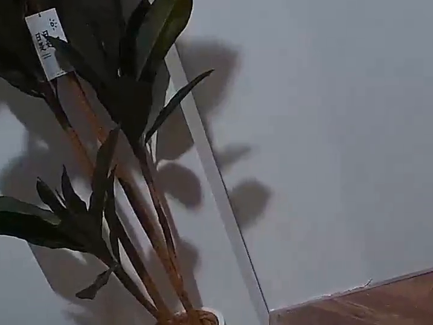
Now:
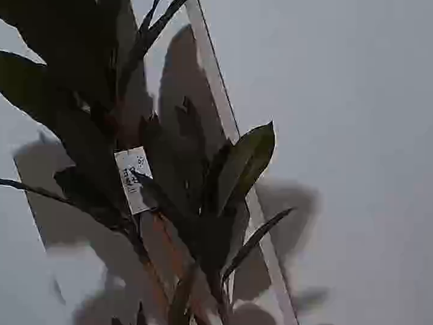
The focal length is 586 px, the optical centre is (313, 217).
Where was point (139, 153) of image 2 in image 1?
[51, 15]
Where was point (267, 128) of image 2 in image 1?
out of view
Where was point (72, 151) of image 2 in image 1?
out of view
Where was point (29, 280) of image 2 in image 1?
out of view
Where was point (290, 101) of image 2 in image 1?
out of view
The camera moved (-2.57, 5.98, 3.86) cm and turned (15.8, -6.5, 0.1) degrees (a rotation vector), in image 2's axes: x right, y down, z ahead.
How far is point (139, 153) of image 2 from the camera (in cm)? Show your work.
In image 1: (51, 15)
Lens distortion: too large to triangulate
Depth ≈ 116.9 cm
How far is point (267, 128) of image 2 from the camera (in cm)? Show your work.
In image 1: out of view, so can't triangulate
Depth ≈ 121.3 cm
